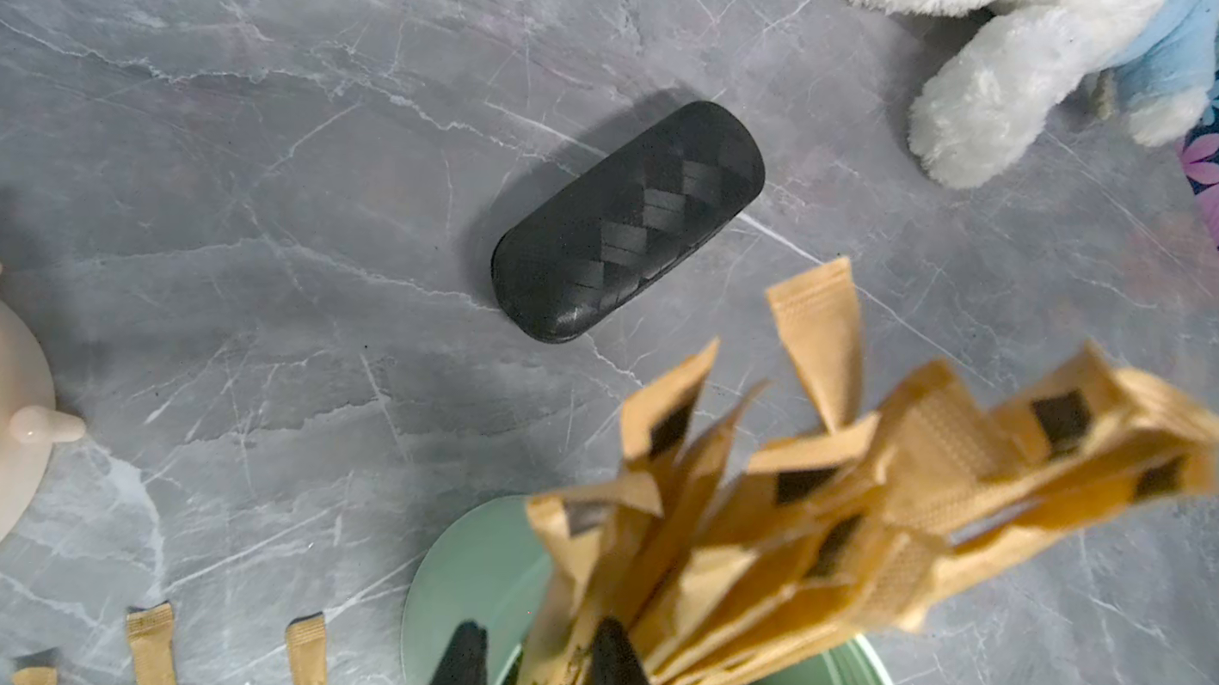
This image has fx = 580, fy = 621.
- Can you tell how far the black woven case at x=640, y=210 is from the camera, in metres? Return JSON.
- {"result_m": 0.271}
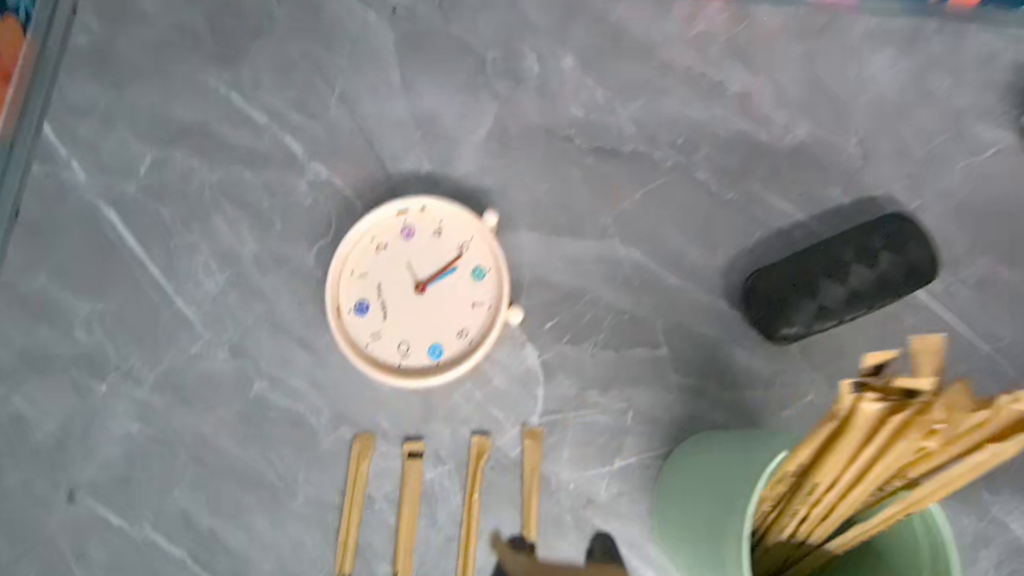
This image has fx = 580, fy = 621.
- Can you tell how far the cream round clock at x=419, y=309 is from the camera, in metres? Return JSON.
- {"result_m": 0.401}
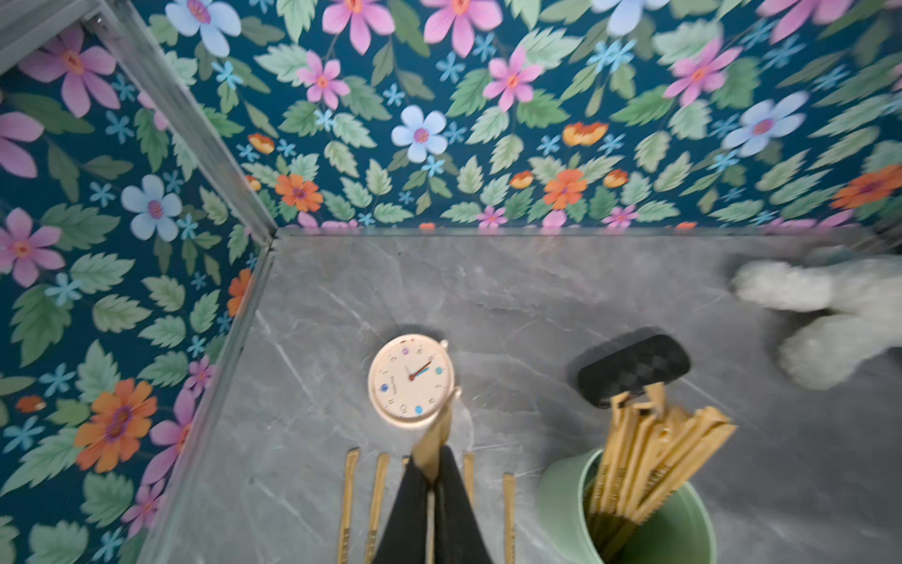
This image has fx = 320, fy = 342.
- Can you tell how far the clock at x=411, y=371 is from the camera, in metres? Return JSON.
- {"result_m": 0.465}
